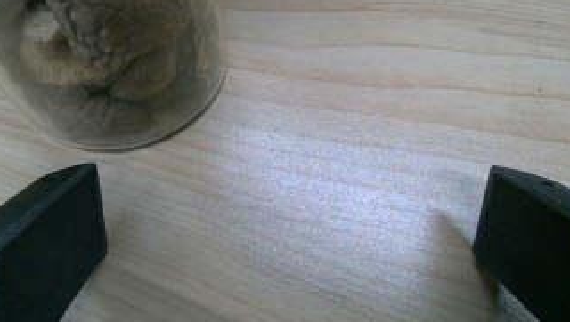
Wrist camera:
**Question:** depth of the surface at (465, 25) relative to the surface at (211, 100), how much more
1. 0.010 m
2. 0.084 m
3. 0.021 m
4. 0.042 m
**Answer:** 3.

**Question:** If I drew a straight line from the surface at (561, 32) to the surface at (211, 100), how long would it be?
1. 0.230 m
2. 0.062 m
3. 0.120 m
**Answer:** 3.

**Question:** what depth is the surface at (332, 88) at
1. 0.120 m
2. 0.169 m
**Answer:** 1.

**Question:** Estimate how far from the lens the surface at (250, 59) is.
1. 0.122 m
2. 0.060 m
**Answer:** 1.

**Question:** What's the depth of the surface at (212, 296) in this frame?
1. 0.024 m
2. 0.091 m
3. 0.046 m
**Answer:** 2.

**Question:** From where this photo was taken, how far away is the surface at (561, 32)?
1. 0.067 m
2. 0.136 m
**Answer:** 2.

